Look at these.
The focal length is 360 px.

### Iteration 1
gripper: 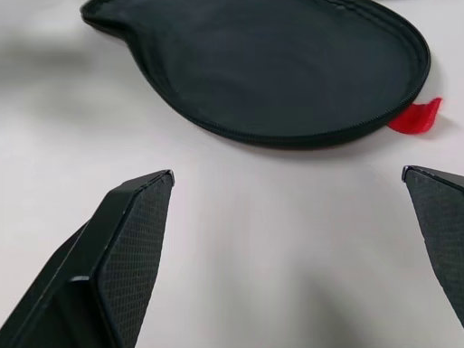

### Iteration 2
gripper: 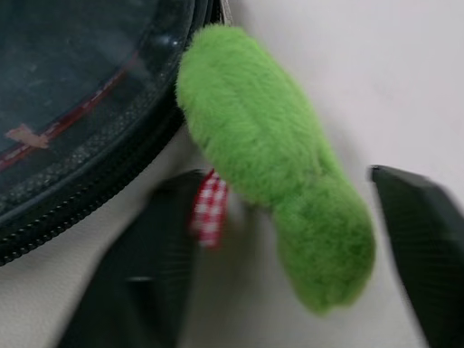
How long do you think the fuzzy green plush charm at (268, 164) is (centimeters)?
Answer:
7.9 centimetres
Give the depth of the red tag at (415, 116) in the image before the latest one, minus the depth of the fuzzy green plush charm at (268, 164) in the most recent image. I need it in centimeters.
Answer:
12.2 centimetres
